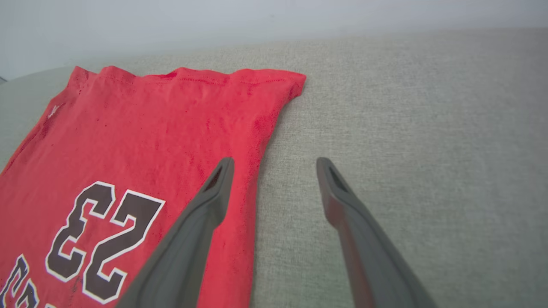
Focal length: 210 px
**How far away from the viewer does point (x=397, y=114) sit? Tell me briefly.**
I'd estimate 0.173m.

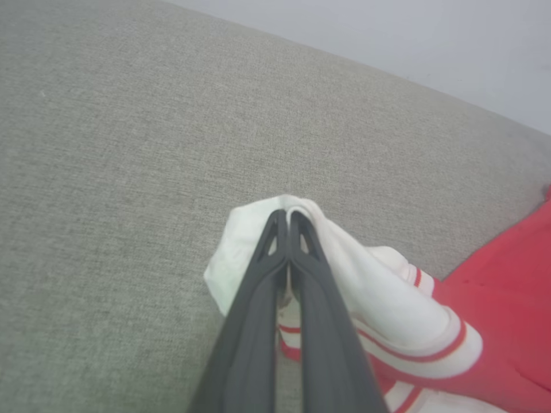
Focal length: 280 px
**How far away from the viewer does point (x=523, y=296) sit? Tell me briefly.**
I'd estimate 0.185m.

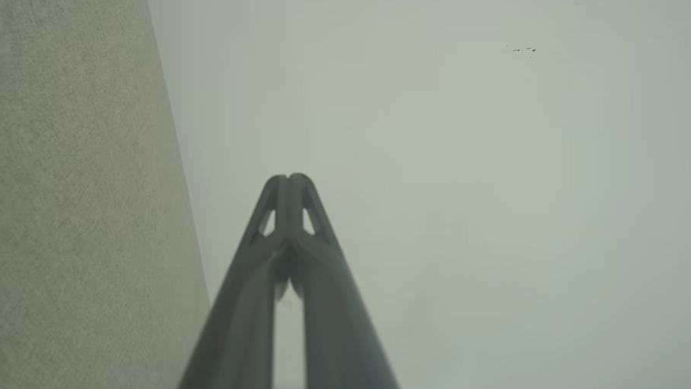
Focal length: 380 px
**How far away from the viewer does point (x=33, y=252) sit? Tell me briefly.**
I'd estimate 0.179m.

